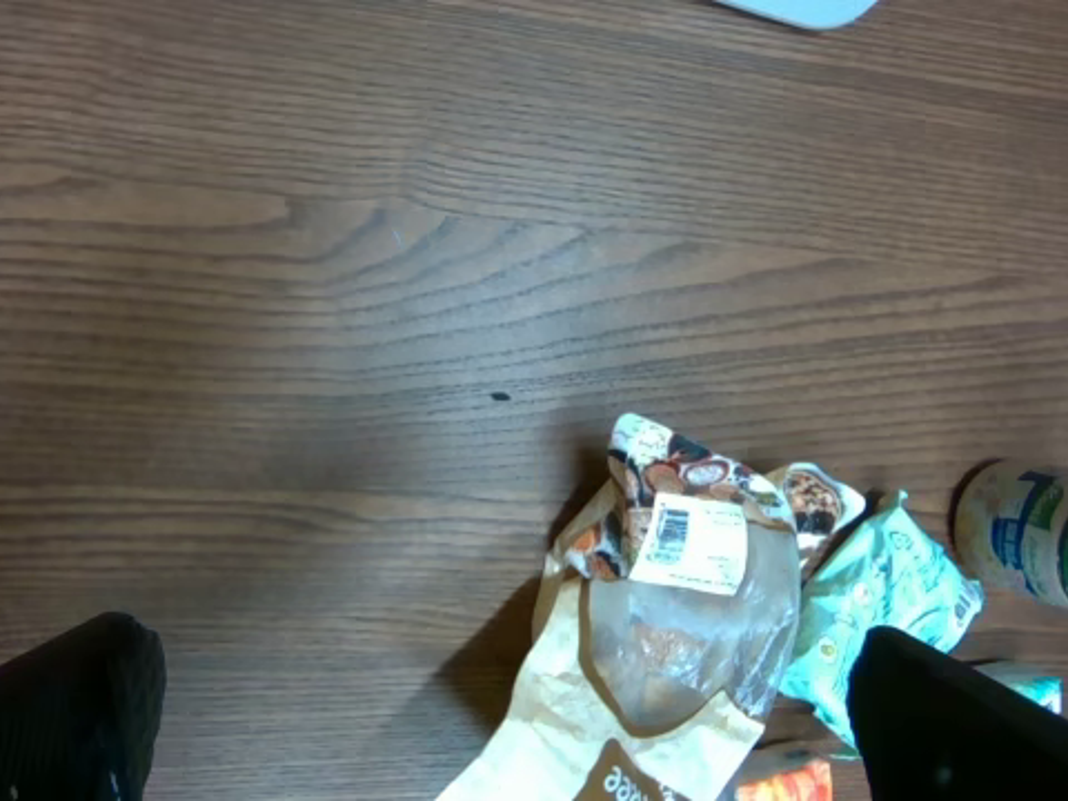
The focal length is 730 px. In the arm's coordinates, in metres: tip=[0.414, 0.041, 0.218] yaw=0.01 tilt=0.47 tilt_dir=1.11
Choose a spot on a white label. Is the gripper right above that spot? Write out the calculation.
White label: at (690, 541)
Where the gripper would land: (382, 459)
Gap right in the picture ≈ 0.119 m
Gap up in the picture ≈ -0.029 m
Picture right, in the arm's axes = (cos(yaw), sin(yaw)) = (cos(0.01), sin(0.01)) = (1.000, 0.010)
Picture up, in the arm's axes = (-sin(yaw), cos(yaw)) = (-0.010, 1.000)
Move = gap right * picture right + gap up * picture up = 0.119 * (1.000, 0.010) + (-0.029) * (-0.010, 1.000) = (0.119, -0.028) m
Goal = tip + move = (0.414, 0.041) + (0.119, -0.028) = (0.533, 0.013) m
Length of the move = sqrt(0.119^2 + (-0.028)^2) = 0.122 m
Lined up (within 0.02 m)? 0.122 >= 0.02, so no
